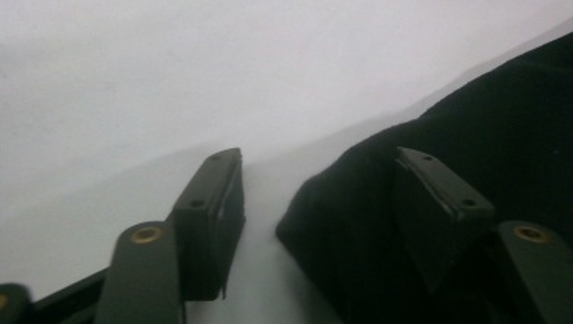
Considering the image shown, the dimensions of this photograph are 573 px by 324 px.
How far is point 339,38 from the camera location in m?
0.157

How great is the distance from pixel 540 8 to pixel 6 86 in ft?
0.981

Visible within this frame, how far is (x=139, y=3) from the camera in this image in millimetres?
133

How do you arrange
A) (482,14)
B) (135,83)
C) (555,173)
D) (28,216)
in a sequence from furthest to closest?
(482,14), (555,173), (135,83), (28,216)

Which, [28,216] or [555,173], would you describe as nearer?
[28,216]

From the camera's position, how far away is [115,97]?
11.5cm

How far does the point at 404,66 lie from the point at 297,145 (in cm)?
7.5

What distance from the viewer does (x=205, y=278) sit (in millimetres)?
70

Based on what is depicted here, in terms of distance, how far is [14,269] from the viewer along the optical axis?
88 millimetres

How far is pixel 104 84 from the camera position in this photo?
0.378 feet

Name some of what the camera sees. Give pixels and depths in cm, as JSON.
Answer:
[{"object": "cloth", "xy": [498, 124], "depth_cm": 14.8}]

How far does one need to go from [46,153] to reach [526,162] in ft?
0.592

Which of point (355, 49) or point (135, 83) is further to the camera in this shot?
point (355, 49)

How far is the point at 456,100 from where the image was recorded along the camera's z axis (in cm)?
15.7

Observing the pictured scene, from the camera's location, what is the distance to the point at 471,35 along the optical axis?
0.614 ft

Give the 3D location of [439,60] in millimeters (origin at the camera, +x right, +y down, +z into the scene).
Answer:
(79, -53, 170)

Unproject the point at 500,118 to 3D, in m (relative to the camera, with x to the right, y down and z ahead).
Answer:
(0.098, -0.020, 0.150)

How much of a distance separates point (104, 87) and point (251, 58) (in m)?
0.057
